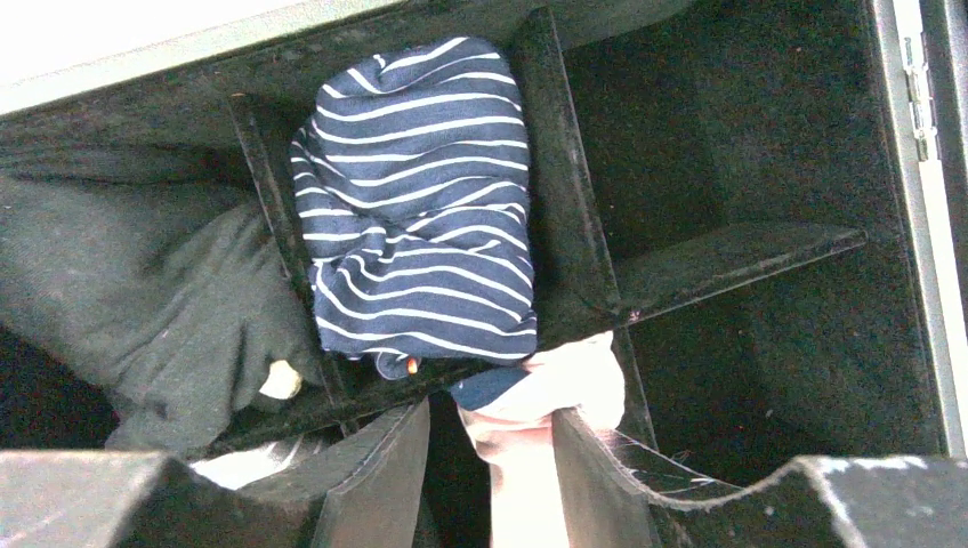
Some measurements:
Operator: How wide must the gripper open to fit around the navy striped cloth @ column 408, row 151? (in centimetres) Roughly is fine. Just the number.
Robot: 6
Operator: i need the depth for the navy striped cloth @ column 408, row 151
(in centimetres) Roughly is fine. Just the number.
Robot: 13
